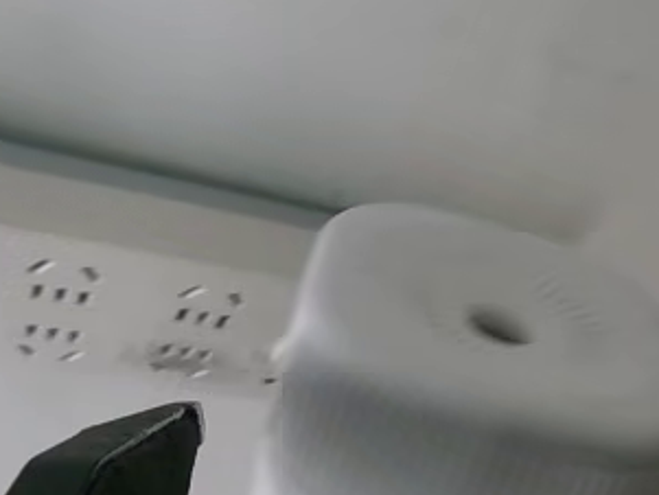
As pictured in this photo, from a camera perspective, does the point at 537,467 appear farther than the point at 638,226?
No

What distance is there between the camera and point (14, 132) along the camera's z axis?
0.804 feet

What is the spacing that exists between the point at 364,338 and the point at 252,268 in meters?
0.157

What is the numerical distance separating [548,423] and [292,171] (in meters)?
0.177

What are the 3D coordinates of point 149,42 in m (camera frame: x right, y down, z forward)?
(-0.043, -0.049, 0.219)

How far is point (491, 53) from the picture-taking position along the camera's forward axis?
0.716ft

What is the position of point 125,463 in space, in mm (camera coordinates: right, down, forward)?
(-19, 21, 82)

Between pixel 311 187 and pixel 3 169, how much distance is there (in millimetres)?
84

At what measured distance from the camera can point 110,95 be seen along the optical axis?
23.4 cm

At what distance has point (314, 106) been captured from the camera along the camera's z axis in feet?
0.769

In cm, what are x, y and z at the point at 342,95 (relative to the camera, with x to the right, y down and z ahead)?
(0.4, -3.9, 23.1)

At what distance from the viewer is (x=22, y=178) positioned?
0.769ft

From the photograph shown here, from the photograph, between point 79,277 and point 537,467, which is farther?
point 79,277

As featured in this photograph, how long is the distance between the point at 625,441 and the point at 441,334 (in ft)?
0.077

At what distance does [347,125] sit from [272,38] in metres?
0.035

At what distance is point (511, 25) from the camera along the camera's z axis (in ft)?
0.693

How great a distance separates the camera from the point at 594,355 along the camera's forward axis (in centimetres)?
9.8

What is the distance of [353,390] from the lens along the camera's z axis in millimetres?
90

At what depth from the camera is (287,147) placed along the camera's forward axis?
248 millimetres

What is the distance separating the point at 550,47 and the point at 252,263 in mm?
100
